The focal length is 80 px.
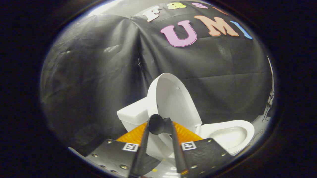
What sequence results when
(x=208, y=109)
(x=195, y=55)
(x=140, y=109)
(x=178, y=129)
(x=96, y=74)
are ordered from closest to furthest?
(x=178, y=129), (x=140, y=109), (x=96, y=74), (x=195, y=55), (x=208, y=109)

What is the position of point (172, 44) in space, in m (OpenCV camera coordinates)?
(0.104, -0.503, 0.615)

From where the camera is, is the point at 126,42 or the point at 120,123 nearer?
the point at 120,123

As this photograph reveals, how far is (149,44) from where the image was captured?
0.683 m

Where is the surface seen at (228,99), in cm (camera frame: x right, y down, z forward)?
(55.3, 7.2, 49.6)

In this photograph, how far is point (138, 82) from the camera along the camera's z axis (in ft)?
2.059

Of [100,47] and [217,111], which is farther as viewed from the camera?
[217,111]

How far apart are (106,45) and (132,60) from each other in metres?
0.298

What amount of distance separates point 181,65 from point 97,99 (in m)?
0.705

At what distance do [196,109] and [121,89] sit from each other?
65.2 centimetres

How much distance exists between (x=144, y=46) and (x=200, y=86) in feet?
2.234

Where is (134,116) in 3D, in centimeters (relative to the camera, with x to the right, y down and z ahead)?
(-6.1, 6.7, 17.6)

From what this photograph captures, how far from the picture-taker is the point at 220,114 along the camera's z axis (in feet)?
1.831

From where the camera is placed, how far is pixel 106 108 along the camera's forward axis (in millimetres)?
434

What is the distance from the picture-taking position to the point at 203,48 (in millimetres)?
490

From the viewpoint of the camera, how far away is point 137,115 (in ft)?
0.583

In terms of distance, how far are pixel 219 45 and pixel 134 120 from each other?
0.753 meters

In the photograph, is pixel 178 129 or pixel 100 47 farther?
pixel 100 47

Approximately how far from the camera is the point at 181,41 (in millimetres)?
558

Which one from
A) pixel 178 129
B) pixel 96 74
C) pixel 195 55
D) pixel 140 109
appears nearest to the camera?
pixel 178 129

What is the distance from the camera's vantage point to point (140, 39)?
0.668 metres

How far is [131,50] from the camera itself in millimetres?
588

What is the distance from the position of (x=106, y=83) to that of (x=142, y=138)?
20.73 inches
